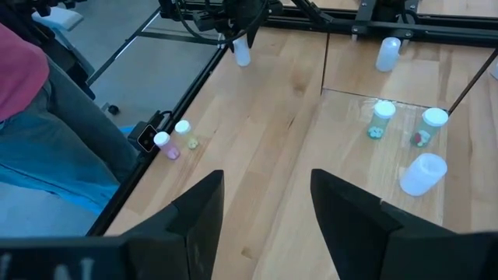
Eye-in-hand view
### In the robot's view, is the white-capped bottle at (x=387, y=57) wider than 5 cm?
No.

### Which horizontal direction in the frame leads the yellowish bottle at (x=182, y=127) to the white-capped bottle at (x=387, y=57)?
Right.

### Versus the white-capped bottle at (x=387, y=57), is the pink bottle at (x=166, y=146) further right or further left in the image?
Left.

### Down or up: in the picture, where is the pink bottle at (x=166, y=146) compared with the white-capped bottle at (x=387, y=57)?
Down.

### To drag the yellowish bottle at (x=182, y=127) across to the white-capped bottle at (x=387, y=57), does it go up or down in the image?
Up.

